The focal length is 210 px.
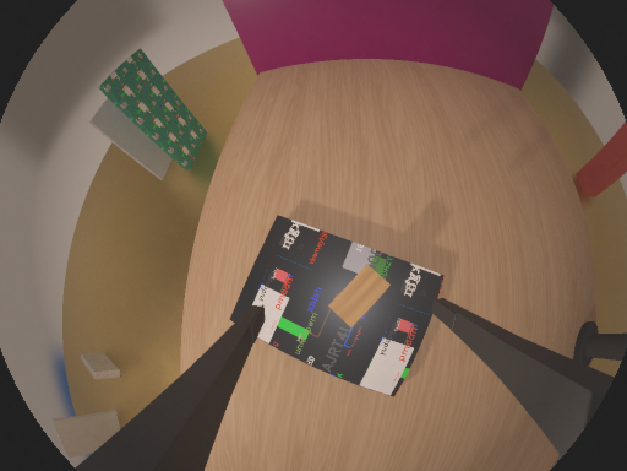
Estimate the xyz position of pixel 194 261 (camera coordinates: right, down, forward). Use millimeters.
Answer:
(-185, 41, 283)

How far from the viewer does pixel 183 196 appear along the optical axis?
1270mm

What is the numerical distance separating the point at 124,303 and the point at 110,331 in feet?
1.39

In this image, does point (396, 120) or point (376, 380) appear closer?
point (376, 380)

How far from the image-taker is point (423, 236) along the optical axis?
0.23 m

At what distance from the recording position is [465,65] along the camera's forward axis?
309 millimetres

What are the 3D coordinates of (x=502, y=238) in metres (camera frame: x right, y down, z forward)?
(0.264, 0.004, 0.204)

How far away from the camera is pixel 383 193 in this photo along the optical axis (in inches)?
10.19

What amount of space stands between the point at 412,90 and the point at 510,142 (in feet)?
0.74

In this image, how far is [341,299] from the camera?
0.17 meters

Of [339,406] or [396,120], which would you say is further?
[396,120]

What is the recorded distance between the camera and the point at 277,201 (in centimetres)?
28.5

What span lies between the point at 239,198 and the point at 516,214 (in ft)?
1.43

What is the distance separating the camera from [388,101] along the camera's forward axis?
0.32 meters

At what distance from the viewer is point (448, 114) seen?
0.28 metres

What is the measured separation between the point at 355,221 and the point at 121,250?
2.06 meters

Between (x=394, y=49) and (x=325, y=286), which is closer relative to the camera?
(x=325, y=286)
